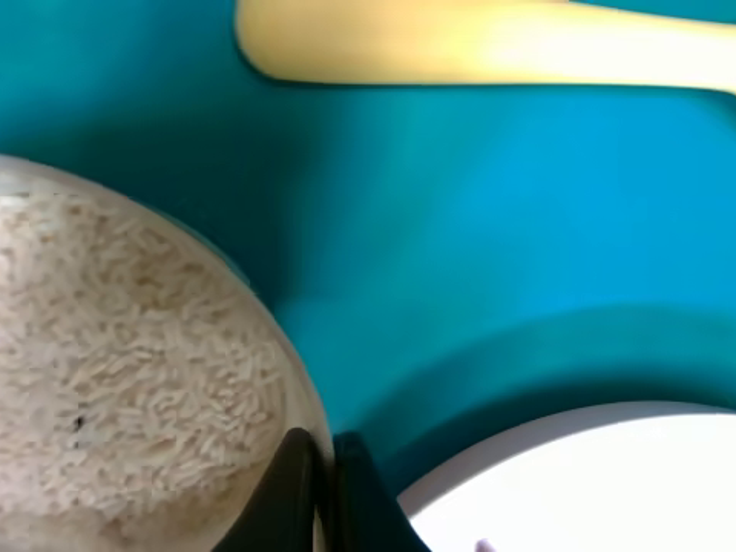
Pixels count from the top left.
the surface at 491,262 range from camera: 12.3 cm
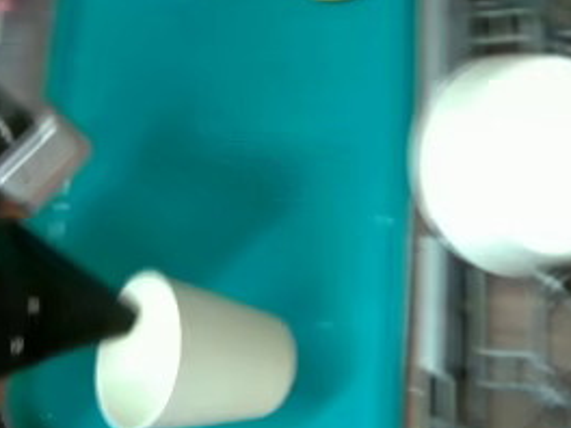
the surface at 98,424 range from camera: 53.1 cm
